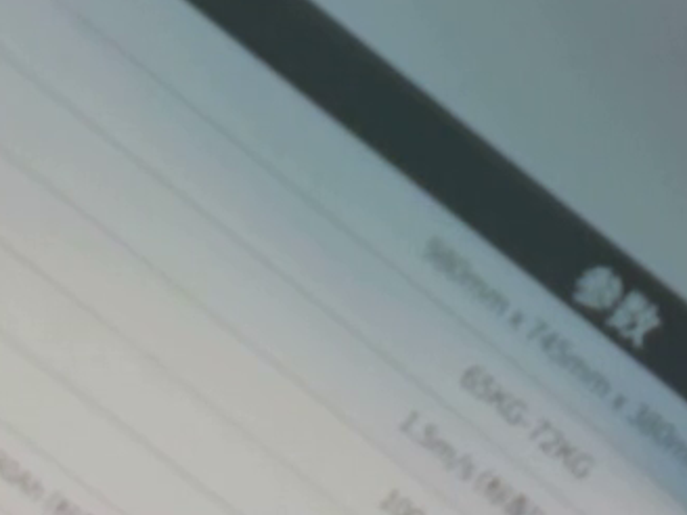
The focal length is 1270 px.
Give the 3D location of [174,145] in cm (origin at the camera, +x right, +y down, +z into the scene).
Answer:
(-1.7, -1.1, 12.8)

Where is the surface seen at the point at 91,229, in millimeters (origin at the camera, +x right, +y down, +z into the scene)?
(-26, -3, 131)

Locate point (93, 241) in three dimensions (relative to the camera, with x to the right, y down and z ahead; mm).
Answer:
(-26, -2, 131)

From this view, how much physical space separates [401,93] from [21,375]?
0.05 metres

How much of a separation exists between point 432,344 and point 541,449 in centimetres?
1.6

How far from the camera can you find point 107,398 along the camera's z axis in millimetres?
133

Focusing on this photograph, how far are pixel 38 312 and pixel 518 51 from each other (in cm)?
5.6

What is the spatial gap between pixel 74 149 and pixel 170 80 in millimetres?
12

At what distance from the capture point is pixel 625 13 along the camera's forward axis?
0.407ft

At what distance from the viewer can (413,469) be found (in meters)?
0.13

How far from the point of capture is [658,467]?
13.0cm

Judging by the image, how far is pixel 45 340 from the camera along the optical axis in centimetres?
13.3

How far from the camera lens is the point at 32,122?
13.0 centimetres

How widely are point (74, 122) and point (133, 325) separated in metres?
0.02

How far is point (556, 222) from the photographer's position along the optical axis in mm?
126

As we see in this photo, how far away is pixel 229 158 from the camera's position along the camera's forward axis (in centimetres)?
12.8

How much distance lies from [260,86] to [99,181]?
0.02 m

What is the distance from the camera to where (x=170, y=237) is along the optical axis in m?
0.13
